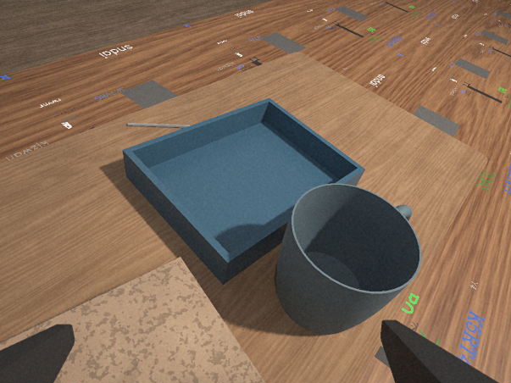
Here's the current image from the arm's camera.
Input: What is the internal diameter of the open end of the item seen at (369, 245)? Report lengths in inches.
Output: 3.1 in.
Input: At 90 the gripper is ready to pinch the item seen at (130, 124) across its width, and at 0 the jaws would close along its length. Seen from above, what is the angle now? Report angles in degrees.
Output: 11 deg.
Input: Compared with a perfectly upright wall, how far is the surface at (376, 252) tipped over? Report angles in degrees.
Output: 5 deg.
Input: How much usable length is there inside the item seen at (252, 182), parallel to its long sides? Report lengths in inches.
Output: 6.2 in.
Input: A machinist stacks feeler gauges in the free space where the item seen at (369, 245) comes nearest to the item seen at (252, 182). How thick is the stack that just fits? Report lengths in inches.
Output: 0.4 in.
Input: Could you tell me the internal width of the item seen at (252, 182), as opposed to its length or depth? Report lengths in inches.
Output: 4.8 in.
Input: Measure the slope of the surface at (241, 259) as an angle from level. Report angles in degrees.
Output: 90 deg.
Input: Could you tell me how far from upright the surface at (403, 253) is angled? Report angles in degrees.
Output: 1 deg.
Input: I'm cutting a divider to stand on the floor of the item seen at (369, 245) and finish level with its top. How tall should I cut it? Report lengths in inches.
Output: 2.8 in.
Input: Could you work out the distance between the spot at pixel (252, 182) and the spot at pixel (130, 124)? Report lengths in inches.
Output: 5.4 in.
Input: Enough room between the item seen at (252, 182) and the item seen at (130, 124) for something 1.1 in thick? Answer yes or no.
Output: No.
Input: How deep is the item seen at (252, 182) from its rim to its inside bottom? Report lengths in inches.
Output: 1.0 in.
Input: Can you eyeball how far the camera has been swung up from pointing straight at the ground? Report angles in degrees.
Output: 45 deg.
